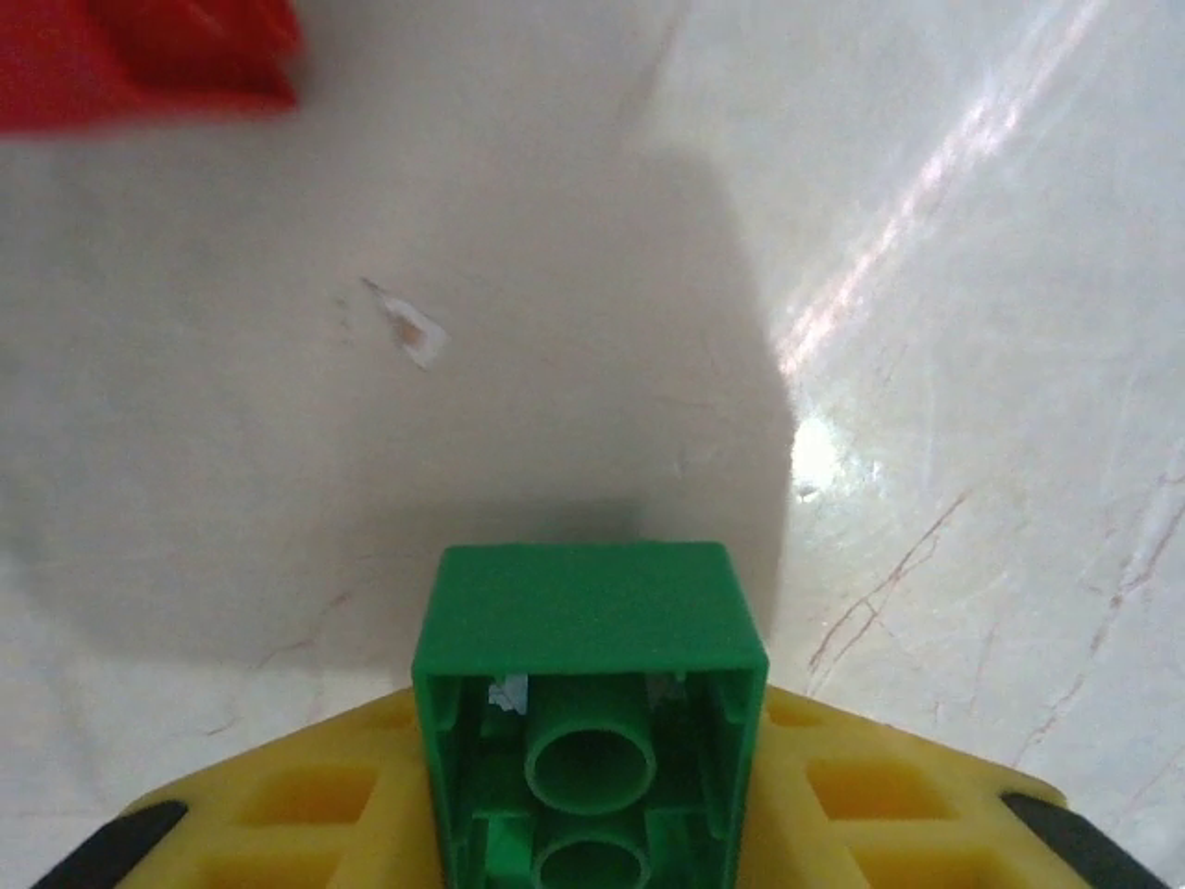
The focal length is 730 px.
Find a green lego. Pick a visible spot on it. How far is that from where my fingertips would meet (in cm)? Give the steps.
Where the fingertips would meet: at (588, 722), depth ≈ 9.3 cm
Green lego: at (541, 652), depth ≈ 7.0 cm
Forward = object depth − fingertip depth = 7.0 − 9.3 = -2.3 cm
Right of the fingertips ≈ -0.5 cm
Down from the fingertips ≈ -1.5 cm
Total distance = √(forward² + right² + down²) = √((-2.3)² + (-0.5)² + (-1.5)²) = 2.8 cm
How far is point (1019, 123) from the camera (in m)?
0.074
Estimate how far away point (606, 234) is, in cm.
7.8
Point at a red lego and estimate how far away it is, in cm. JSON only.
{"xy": [84, 63], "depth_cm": 6.8}
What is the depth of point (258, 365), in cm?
8.3
